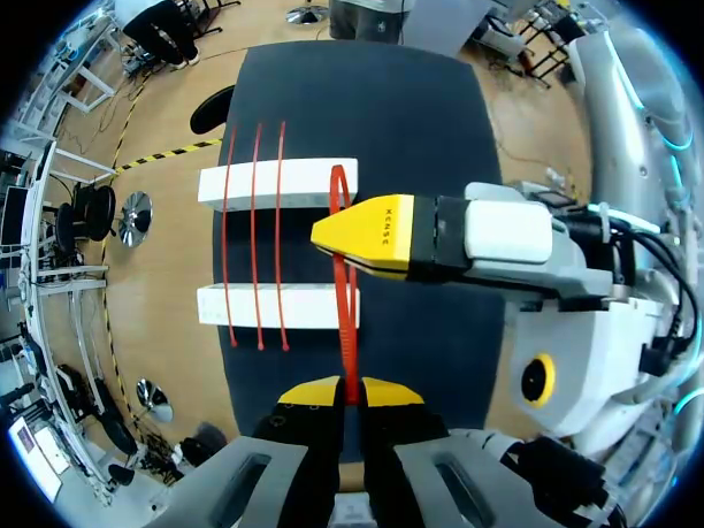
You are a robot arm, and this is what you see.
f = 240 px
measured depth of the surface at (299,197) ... 39.7 cm
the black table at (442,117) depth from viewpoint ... 50.9 cm
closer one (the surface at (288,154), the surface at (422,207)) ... the surface at (422,207)
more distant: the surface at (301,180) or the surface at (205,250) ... the surface at (205,250)
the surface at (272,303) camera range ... 37.0 cm
